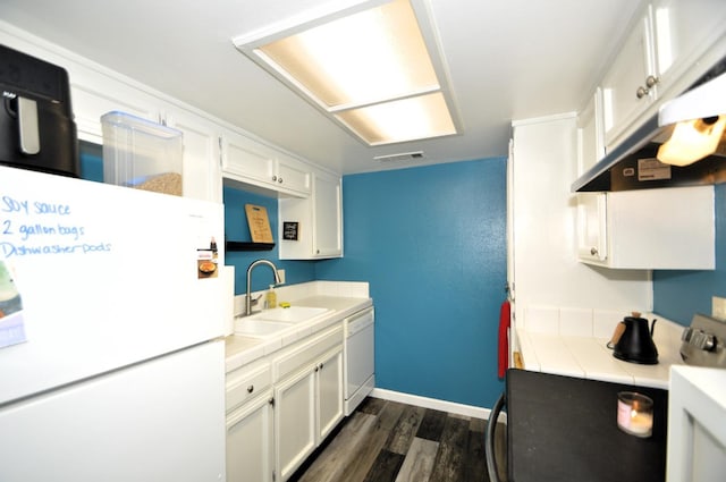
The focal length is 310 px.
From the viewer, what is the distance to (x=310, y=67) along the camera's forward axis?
1270mm

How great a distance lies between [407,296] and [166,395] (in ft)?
7.07

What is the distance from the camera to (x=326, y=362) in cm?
215

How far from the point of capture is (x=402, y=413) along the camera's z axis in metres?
2.64

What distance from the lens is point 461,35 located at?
1.07 metres

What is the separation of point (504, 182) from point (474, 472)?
2.07m

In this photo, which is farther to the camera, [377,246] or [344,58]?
[377,246]

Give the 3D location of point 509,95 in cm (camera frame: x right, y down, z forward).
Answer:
(71, -71, 151)

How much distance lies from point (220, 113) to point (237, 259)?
1019 millimetres

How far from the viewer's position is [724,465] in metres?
0.37

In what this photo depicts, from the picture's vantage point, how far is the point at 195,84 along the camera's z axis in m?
1.37

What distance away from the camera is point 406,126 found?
191 centimetres

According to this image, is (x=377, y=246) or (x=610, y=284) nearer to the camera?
(x=610, y=284)

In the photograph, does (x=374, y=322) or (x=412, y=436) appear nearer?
(x=412, y=436)

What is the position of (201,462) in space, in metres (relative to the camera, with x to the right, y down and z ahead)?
(-0.54, 0.73, 1.03)

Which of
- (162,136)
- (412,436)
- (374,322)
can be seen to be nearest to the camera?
(162,136)

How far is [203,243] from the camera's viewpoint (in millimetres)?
1039

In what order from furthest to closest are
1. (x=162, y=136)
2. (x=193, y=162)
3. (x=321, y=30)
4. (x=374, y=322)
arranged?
(x=374, y=322) > (x=193, y=162) > (x=162, y=136) > (x=321, y=30)

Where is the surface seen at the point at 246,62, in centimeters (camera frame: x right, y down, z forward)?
(-46, -70, 122)

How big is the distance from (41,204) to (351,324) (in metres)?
2.07

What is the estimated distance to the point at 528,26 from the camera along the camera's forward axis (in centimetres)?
103

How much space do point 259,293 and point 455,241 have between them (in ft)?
5.46

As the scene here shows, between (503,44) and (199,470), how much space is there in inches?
71.0
